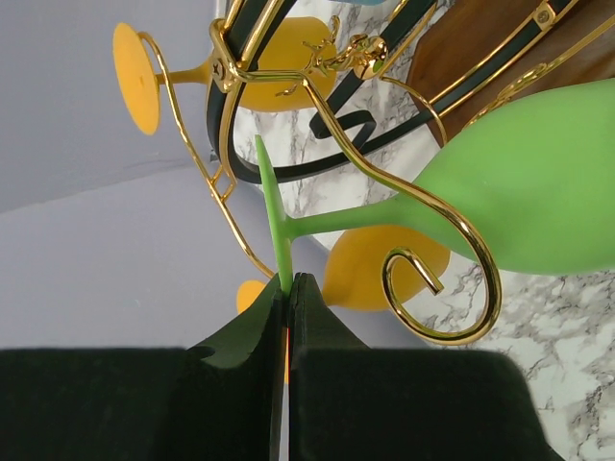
The distance from the camera to the spot at pixel (414, 91) comes out to 370 millimetres.
Comparing the spot at pixel (303, 285) and the spot at pixel (512, 268), the smaller distance from the camera belongs to the spot at pixel (303, 285).
In camera coordinates, the spot at pixel (261, 254) has a depth of 592 millimetres.
